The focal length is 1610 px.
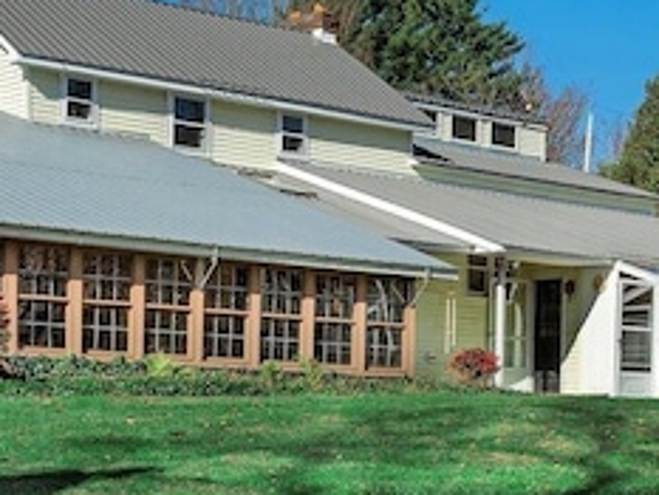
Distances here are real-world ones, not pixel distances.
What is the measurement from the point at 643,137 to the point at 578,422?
43665mm

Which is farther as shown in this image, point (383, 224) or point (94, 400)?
point (383, 224)

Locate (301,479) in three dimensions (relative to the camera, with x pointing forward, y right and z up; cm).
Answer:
(1297, -23, -187)

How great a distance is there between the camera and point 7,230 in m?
21.7

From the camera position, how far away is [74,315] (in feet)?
74.9

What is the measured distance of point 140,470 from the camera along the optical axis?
13386mm

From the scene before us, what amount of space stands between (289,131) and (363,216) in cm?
373

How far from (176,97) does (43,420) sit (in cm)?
1525

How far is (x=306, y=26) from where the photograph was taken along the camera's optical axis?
41.3m

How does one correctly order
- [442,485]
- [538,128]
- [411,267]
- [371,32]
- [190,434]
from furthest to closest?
[371,32]
[538,128]
[411,267]
[190,434]
[442,485]

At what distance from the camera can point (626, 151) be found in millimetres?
60200

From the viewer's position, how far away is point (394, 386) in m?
26.0

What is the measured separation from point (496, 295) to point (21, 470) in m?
17.0

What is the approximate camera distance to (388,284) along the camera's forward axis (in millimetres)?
27270

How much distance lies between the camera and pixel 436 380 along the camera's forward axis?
91.7ft

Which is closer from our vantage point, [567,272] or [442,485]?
[442,485]

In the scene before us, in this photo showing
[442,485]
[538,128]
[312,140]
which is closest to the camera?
[442,485]

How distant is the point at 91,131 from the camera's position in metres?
29.9

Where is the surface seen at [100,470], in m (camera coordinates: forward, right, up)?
(13.38, -1.91, -1.86)

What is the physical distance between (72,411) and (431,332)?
1238 centimetres

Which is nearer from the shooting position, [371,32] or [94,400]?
[94,400]

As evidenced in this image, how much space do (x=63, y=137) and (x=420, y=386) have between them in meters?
7.85

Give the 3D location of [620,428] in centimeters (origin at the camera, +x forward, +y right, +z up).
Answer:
(1674, 301, -187)
